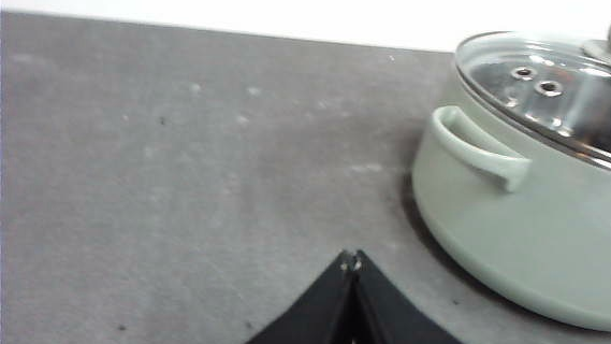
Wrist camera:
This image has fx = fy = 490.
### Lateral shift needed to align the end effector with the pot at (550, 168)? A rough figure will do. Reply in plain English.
Centering the tool tip on the pot at (550, 168) calls for a sideways translation of 12 centimeters to the right.

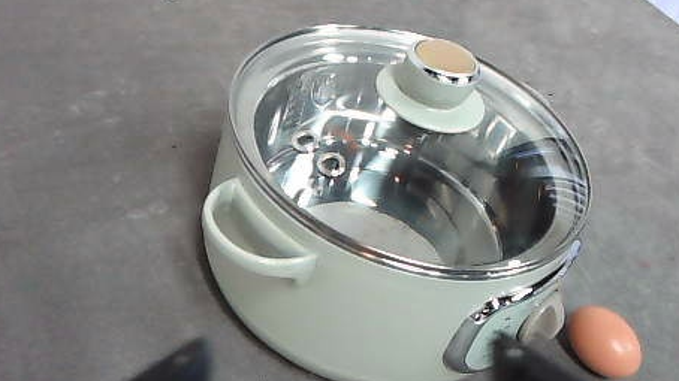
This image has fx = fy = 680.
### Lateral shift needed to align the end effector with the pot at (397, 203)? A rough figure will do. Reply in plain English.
Centering the tool tip on the pot at (397, 203) calls for a sideways translation of 4 centimeters to the right.

